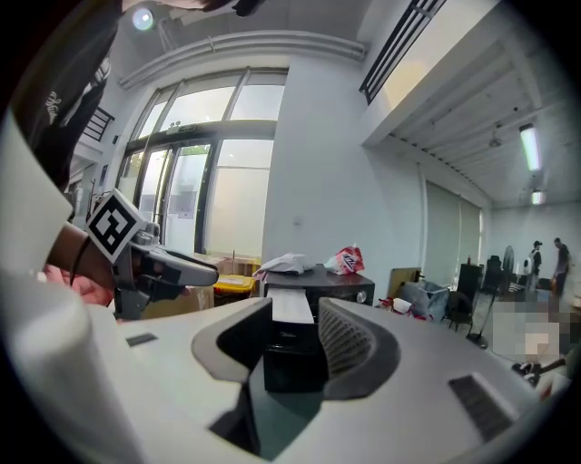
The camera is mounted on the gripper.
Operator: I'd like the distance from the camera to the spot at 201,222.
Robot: 1.72 meters
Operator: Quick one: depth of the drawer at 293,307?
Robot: 0.48 meters
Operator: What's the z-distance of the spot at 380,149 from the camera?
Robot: 1.67 meters
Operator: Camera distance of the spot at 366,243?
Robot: 1.60 meters
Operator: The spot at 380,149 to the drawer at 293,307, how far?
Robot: 2.29 meters
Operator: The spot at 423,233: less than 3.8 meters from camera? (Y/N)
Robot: Y
